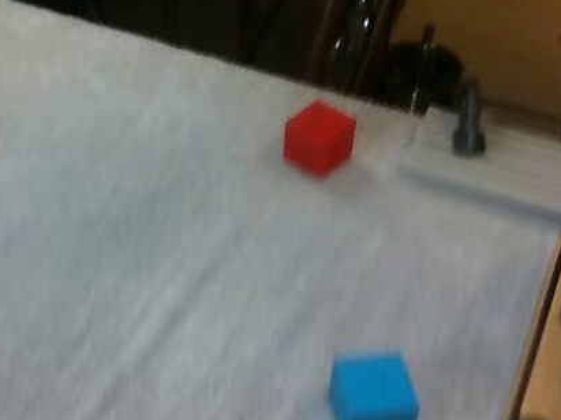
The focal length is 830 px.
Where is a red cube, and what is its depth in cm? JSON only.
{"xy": [318, 139], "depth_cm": 55.0}
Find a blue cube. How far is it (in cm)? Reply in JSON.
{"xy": [373, 398], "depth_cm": 42.8}
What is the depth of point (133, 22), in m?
1.689
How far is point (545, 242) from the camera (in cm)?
54.3
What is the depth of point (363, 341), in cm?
49.0
